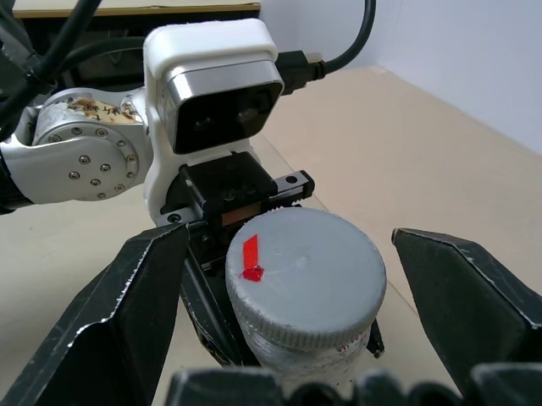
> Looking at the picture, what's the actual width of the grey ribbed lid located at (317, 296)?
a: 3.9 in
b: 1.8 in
b
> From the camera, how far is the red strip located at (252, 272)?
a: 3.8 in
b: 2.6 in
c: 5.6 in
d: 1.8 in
a
